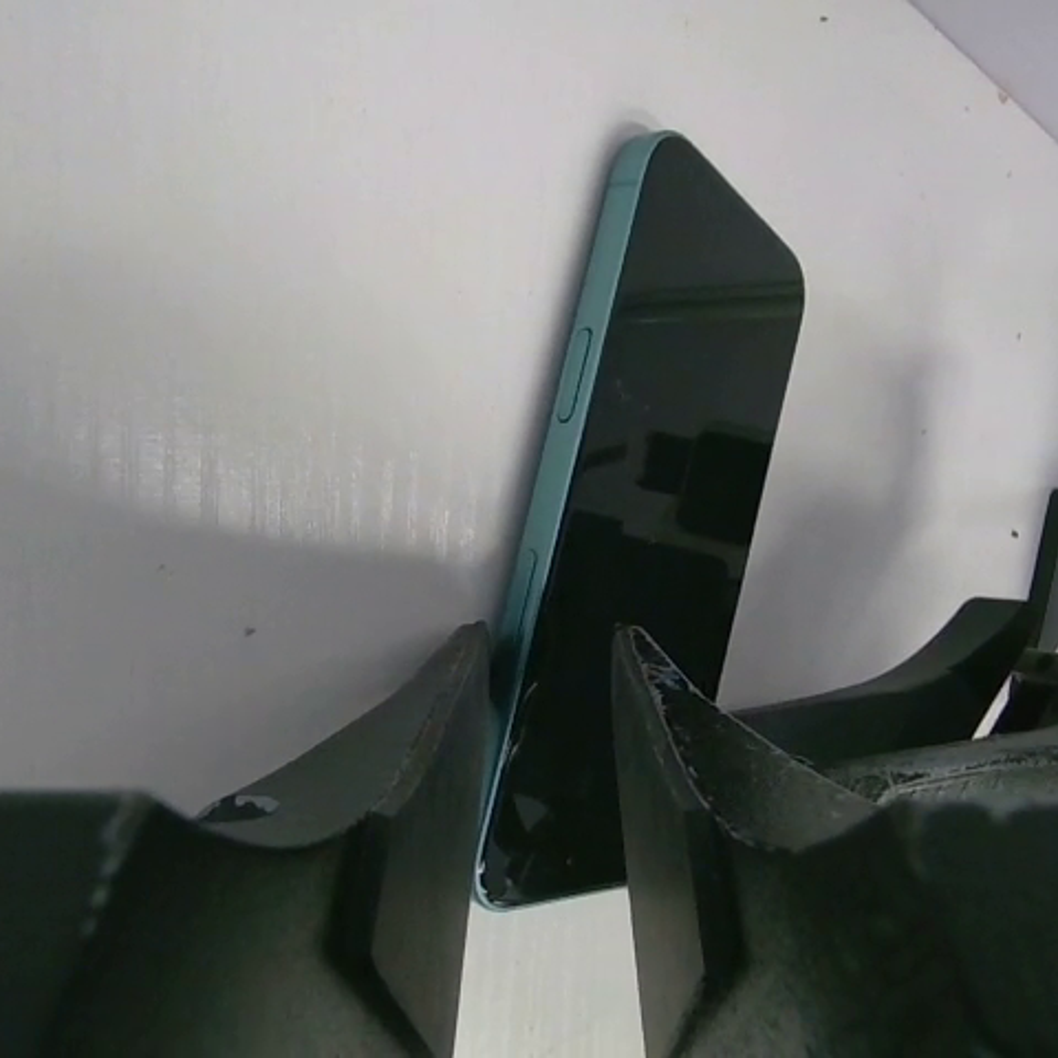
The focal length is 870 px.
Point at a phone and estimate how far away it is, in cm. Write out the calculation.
Position in the image: (666, 413)
Opposite edges: (550, 898), (722, 180)
Size in pixels = √((722 − 550)² + (898 − 180)²) = 738 px
Actual size ≈ 14.3 cm
Distance = focal length × actual size ÷ size in pixels = 870 × 14.3 ÷ 738 = 16.9 cm
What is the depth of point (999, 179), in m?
0.306
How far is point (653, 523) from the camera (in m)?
0.171
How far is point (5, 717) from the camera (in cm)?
9.8
